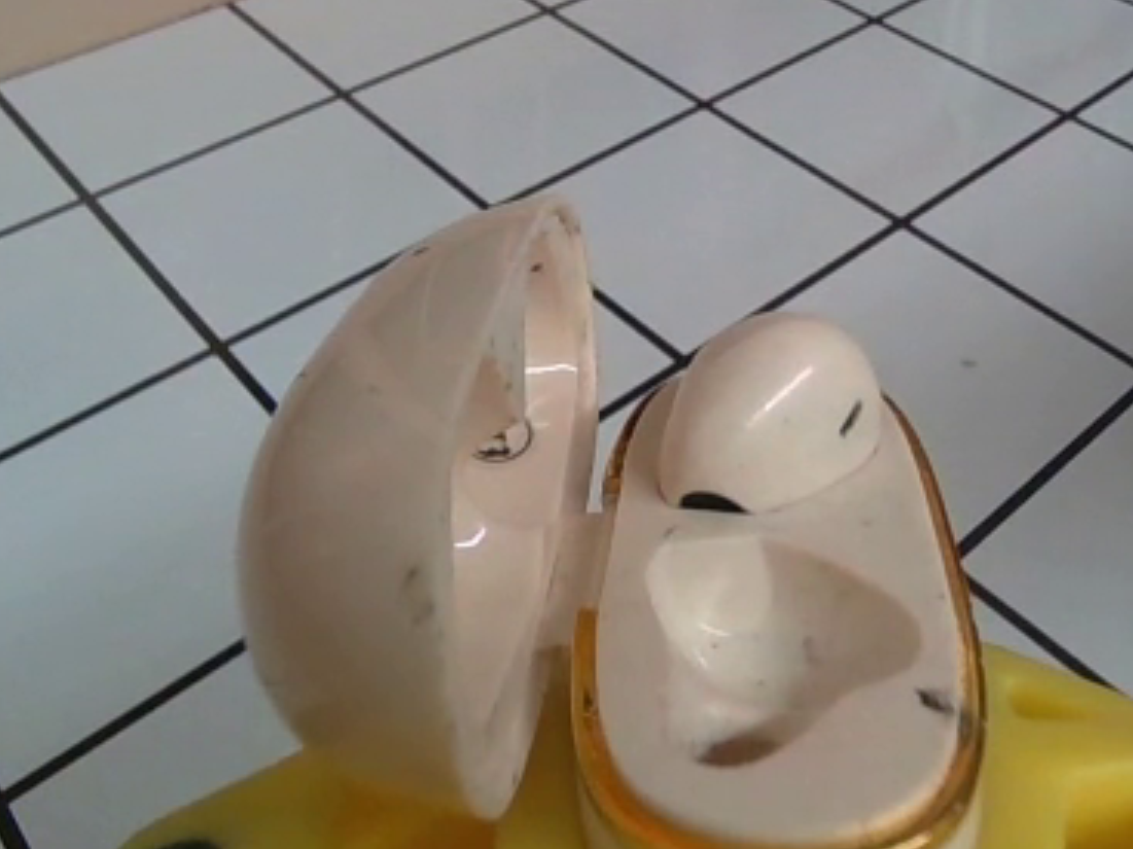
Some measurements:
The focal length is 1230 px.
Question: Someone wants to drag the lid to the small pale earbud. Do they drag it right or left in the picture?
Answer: right

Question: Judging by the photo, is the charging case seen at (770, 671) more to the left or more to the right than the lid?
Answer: right

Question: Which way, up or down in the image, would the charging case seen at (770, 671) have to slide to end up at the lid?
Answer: up

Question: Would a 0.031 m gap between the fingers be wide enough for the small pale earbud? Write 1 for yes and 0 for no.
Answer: 1

